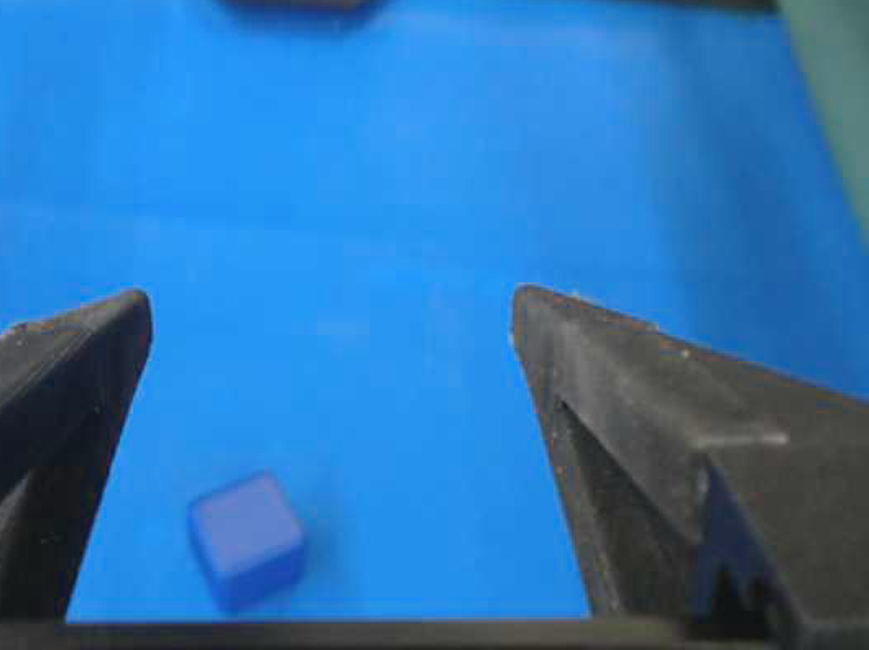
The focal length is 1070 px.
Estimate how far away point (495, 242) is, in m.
0.612
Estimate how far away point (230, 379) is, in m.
0.537
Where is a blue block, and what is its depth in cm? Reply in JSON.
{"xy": [250, 544], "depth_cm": 44.0}
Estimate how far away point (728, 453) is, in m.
0.087
